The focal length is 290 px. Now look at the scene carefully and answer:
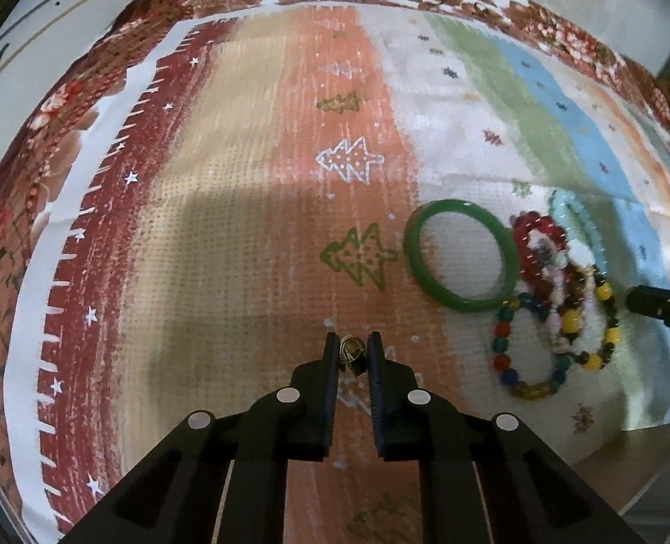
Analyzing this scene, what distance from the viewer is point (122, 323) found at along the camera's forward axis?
0.128 metres

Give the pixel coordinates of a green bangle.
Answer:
[460, 254]

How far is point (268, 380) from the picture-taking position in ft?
0.405

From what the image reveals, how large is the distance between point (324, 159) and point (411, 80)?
0.148m

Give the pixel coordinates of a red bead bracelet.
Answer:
(535, 245)

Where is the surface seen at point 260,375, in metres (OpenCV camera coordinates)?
(-0.035, 0.048, 0.124)

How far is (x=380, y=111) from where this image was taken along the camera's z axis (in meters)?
0.202

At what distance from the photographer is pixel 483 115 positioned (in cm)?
21.7

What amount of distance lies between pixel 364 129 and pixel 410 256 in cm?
10.6

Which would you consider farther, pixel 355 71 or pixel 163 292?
pixel 355 71

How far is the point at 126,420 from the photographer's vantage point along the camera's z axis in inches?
4.18

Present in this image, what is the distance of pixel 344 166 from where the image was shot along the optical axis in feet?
0.577

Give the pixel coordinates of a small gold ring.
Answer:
(351, 352)

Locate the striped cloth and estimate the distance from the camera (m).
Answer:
[254,226], 0.157 m

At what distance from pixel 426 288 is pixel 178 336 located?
132mm

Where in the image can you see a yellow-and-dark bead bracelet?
(591, 324)

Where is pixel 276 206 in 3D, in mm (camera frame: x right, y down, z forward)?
(-34, -38, 162)

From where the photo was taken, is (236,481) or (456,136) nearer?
(236,481)

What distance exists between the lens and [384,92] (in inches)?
8.43

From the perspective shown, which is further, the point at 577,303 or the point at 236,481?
the point at 577,303

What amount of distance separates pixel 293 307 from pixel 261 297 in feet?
0.057

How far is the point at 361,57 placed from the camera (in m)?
0.241

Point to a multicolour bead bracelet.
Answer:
(525, 362)
